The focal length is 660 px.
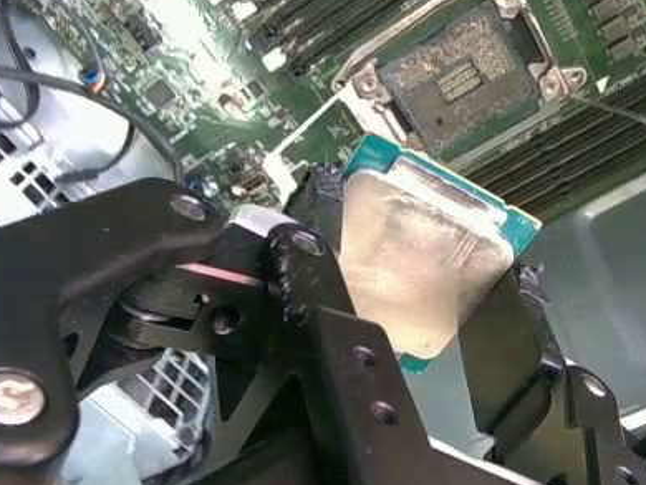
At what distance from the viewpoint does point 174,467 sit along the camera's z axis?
349 mm

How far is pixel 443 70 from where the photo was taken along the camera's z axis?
11.91 inches

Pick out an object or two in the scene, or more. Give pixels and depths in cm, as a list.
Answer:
- cpu (416,252): 14.5 cm

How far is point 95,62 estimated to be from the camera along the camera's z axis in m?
0.315

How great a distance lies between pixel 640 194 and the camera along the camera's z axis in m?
0.320

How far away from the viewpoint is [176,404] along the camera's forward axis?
0.352 m

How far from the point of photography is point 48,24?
31.3 cm

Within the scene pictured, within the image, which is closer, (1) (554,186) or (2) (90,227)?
(2) (90,227)

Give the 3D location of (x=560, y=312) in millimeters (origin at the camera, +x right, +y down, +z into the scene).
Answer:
(107, 31, 286)

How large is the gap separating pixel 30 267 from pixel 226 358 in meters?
0.039

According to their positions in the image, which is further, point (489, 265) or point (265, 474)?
point (489, 265)

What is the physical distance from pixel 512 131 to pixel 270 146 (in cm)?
11.8

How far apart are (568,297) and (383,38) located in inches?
5.64

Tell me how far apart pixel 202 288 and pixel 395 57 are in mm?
224

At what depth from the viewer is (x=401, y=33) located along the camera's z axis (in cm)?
29.7

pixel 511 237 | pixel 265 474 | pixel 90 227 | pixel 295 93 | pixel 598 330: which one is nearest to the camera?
pixel 265 474

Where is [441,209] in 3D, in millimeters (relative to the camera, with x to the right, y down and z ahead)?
(25, -7, 140)

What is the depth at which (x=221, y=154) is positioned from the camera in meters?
0.338
